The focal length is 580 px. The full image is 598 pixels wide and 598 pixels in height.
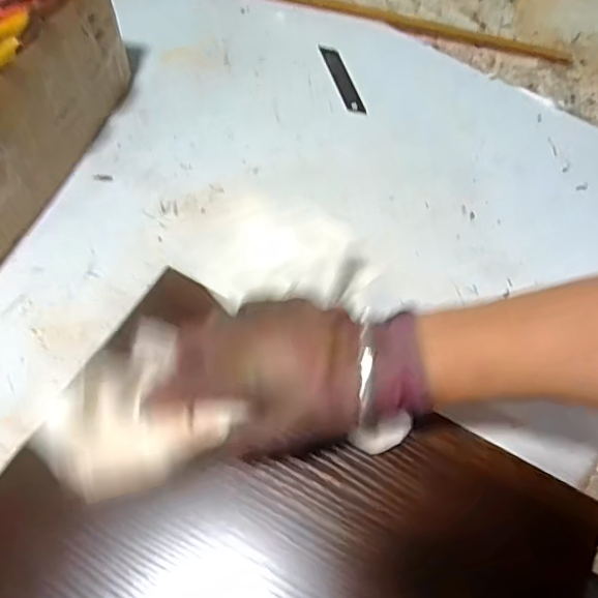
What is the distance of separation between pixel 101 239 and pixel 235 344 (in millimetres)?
210

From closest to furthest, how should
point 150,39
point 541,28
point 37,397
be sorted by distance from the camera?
point 37,397, point 150,39, point 541,28

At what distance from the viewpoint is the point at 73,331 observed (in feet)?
1.401

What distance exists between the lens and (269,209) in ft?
1.562

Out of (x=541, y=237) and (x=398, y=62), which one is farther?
(x=398, y=62)

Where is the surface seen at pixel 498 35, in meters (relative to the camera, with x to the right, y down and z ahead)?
(0.218, -0.288, 0.629)

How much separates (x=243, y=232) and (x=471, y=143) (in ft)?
0.769

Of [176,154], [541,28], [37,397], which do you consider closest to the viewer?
[37,397]

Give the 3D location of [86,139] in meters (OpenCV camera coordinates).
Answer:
(-0.180, -0.136, 0.488)

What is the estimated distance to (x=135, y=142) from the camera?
20.00 inches

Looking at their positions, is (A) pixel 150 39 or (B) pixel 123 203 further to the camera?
(A) pixel 150 39

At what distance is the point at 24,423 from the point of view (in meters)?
0.391

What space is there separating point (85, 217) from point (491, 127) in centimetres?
37.7

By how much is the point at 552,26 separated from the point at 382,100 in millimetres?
249

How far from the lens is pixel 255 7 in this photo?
0.615 meters

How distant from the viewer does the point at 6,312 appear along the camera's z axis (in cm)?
42.7

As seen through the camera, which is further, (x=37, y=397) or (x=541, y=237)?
(x=541, y=237)

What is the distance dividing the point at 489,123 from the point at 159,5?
1.178 feet

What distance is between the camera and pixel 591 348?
0.265m

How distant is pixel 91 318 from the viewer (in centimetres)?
43.0

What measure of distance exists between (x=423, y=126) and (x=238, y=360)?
1.115 feet

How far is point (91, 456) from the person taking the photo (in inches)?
12.64

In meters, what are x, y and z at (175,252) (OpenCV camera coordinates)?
(-0.098, -0.037, 0.458)
